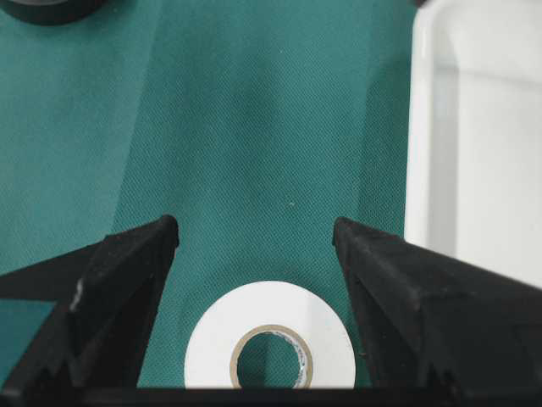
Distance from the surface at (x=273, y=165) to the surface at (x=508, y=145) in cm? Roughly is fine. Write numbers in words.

thirteen centimetres

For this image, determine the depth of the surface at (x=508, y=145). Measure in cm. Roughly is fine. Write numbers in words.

thirty centimetres

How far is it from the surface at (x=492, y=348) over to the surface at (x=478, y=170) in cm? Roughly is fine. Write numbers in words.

twenty-four centimetres

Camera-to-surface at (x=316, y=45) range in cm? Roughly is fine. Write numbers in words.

thirty-one centimetres

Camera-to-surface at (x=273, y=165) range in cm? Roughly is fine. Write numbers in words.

twenty-nine centimetres

